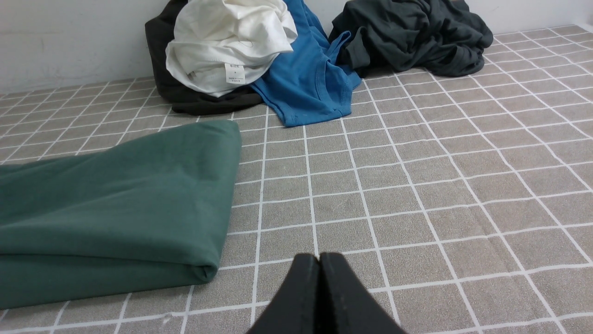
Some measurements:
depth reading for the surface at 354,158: 46 cm
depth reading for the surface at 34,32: 73 cm
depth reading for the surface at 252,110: 59 cm
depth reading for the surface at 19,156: 56 cm
